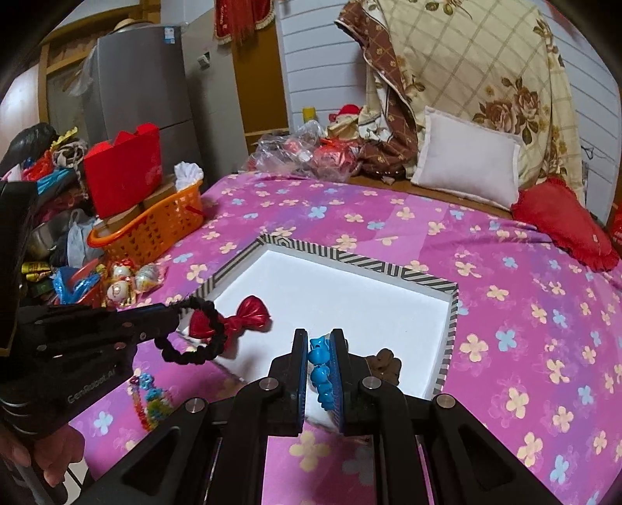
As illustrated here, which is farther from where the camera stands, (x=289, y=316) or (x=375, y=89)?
(x=375, y=89)

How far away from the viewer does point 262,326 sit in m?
0.30

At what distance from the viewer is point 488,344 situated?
23.7 cm

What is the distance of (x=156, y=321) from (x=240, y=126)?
57.88 inches

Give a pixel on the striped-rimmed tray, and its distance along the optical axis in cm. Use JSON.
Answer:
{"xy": [451, 310], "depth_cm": 26.1}

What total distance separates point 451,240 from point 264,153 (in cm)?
69.1

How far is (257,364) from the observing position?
259 millimetres

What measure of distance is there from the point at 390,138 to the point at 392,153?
76 millimetres

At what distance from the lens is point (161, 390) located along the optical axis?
0.23m

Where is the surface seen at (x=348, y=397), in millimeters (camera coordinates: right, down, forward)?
(12, 41, 74)

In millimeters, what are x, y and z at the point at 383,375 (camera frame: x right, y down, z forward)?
(69, 97, 215)

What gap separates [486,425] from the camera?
16.3cm

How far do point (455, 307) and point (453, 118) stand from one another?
2.817ft

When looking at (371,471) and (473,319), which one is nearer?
(371,471)

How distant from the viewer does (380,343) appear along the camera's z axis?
0.27 m

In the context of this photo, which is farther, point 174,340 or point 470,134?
point 470,134

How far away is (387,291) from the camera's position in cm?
32.4

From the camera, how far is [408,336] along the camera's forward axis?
0.27 meters

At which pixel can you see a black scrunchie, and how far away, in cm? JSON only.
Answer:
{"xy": [191, 334], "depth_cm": 26.5}
